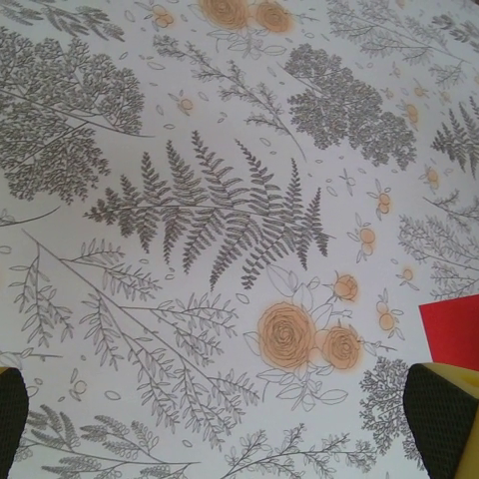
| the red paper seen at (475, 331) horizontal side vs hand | Right |
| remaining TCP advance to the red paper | 17 cm |
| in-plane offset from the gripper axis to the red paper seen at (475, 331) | 20 cm right; 12 cm down |
